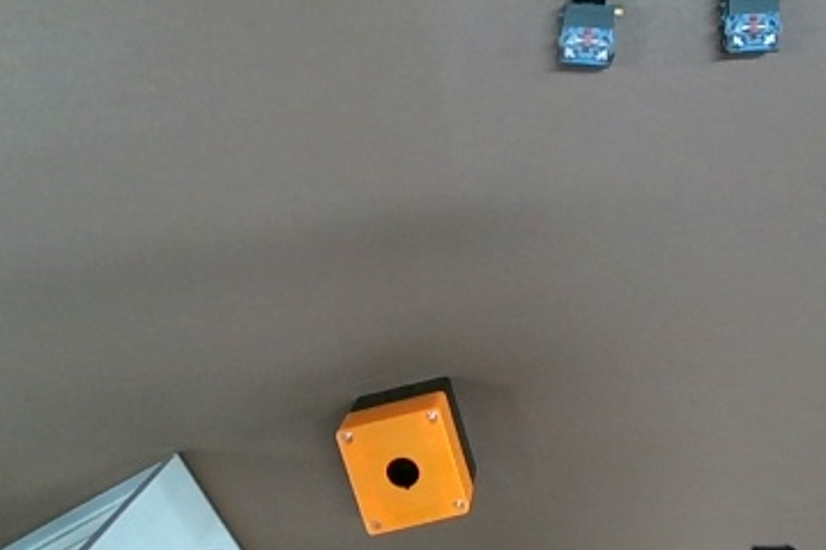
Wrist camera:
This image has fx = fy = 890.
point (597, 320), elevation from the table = 0.0 centimeters
